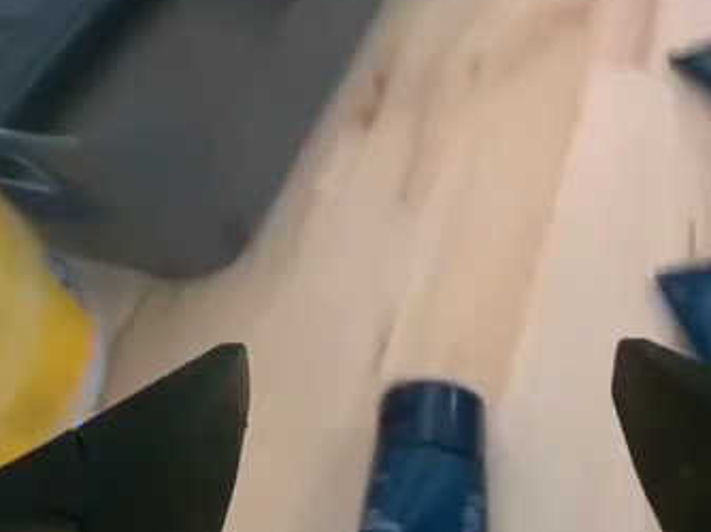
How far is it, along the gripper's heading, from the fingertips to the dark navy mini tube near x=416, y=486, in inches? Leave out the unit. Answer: 1.4
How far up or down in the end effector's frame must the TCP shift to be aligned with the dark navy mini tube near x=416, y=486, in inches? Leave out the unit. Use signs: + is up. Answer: -2.1
